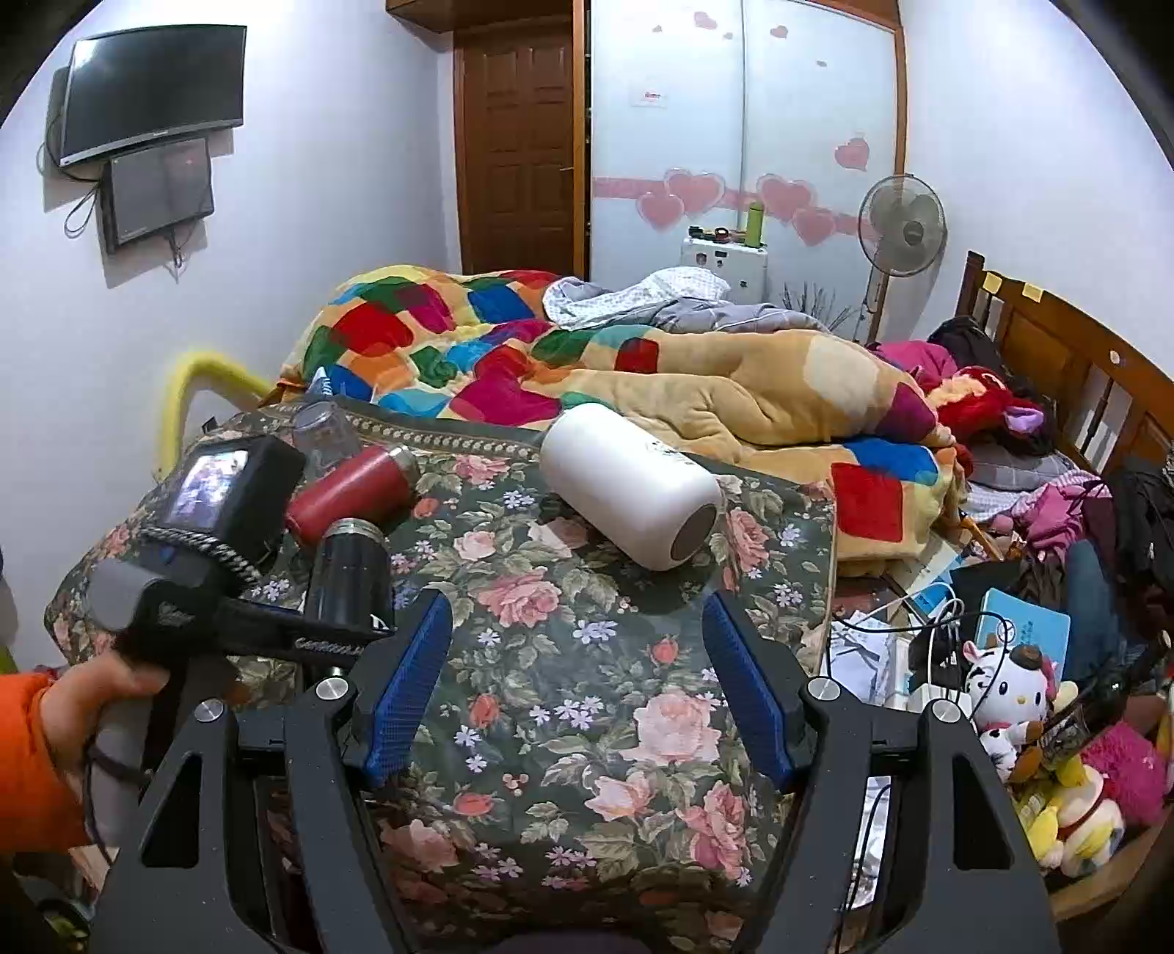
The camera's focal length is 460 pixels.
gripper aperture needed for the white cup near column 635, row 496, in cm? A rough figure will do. 8
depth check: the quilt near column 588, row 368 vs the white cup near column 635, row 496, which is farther quilt
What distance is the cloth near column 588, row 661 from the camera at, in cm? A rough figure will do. 29
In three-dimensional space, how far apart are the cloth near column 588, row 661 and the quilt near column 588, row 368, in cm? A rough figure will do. 64
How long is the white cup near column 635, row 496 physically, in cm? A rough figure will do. 15
